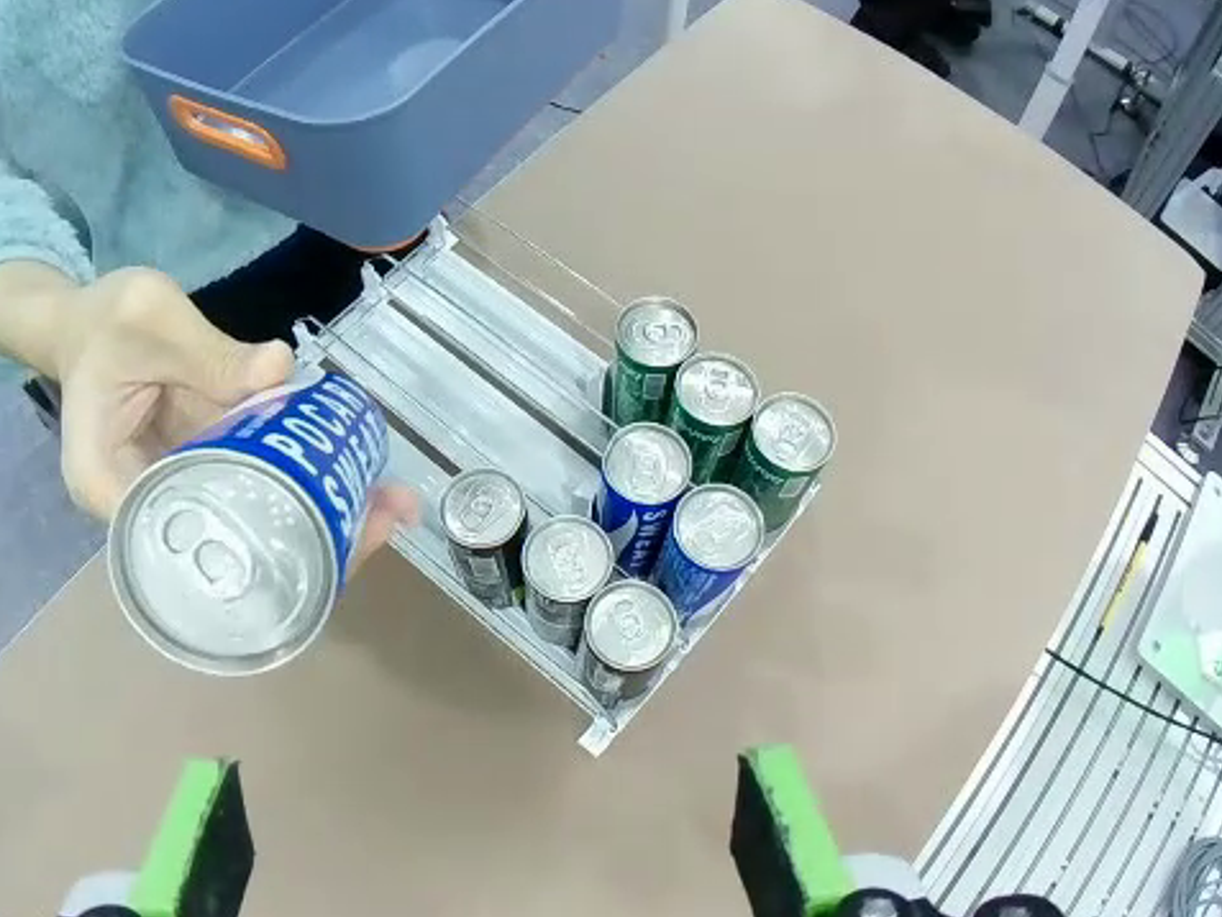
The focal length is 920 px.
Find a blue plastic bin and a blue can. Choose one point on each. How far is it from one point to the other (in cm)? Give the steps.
Blue plastic bin: at (349, 65), depth ≈ 55.5 cm
Blue can: at (646, 457), depth ≈ 52.4 cm
Gap in the image plane ≈ 31.5 cm
Depth gap = 55.5 − 52.4 = 3.1 cm
Total distance = √(gap in the image plane² + depth gap²) = √(31.5² + 3.1²) = 31.7 cm
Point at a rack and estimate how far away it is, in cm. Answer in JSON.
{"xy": [485, 380], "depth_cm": 70.7}
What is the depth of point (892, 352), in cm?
70.6
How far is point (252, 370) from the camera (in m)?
0.322
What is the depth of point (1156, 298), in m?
0.724
